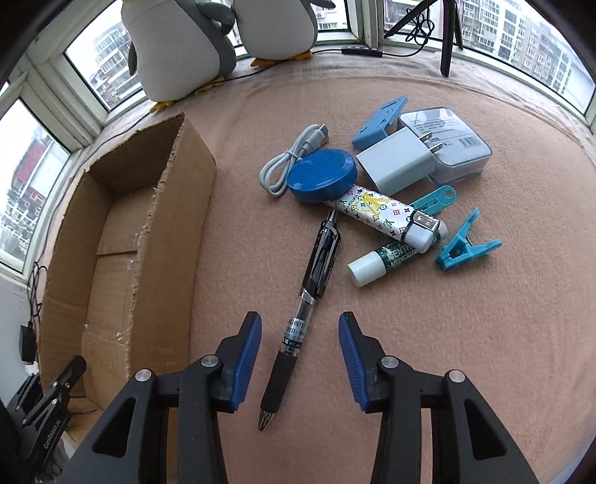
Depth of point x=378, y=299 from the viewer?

13.3 centimeters

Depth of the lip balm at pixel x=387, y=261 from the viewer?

12.5 centimeters

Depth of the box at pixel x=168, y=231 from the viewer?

12.0 centimeters

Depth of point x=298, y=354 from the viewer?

13.0 centimeters

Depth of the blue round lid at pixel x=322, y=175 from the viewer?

14.5 centimeters

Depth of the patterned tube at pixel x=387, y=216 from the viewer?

12.4 centimeters

